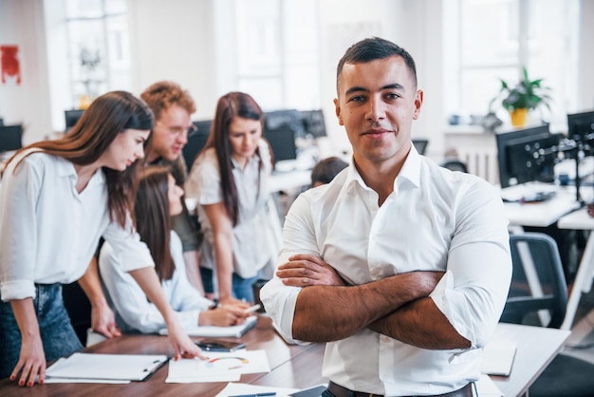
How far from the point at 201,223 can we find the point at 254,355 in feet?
4.00

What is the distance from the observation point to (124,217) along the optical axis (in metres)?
2.48

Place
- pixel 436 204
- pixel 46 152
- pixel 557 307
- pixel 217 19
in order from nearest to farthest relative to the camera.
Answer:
pixel 436 204 < pixel 46 152 < pixel 557 307 < pixel 217 19

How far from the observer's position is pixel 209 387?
206 cm

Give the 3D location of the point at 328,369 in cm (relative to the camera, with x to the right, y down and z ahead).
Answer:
(7, 36, 154)

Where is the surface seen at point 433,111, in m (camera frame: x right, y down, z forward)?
(1.40, -0.89, 7.62)

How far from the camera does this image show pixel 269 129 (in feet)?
20.9

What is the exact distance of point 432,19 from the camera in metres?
7.47

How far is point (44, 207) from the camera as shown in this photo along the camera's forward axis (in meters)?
2.21

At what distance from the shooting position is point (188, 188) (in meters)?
3.39

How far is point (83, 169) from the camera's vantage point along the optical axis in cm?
234

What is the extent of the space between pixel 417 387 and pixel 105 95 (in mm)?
1372

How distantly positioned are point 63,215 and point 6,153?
20.6 ft

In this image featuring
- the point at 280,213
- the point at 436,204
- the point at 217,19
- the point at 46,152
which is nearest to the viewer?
the point at 436,204

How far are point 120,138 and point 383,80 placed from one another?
1103 millimetres

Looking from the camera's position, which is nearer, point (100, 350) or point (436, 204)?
point (436, 204)

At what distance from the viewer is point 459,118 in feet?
25.0

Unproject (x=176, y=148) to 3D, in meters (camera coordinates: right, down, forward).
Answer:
(-0.53, -0.22, 3.26)

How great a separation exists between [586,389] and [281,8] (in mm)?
6780

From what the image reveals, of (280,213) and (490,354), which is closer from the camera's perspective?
(490,354)

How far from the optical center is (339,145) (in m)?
7.75

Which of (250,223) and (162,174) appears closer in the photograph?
(162,174)

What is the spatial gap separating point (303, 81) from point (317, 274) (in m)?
7.39
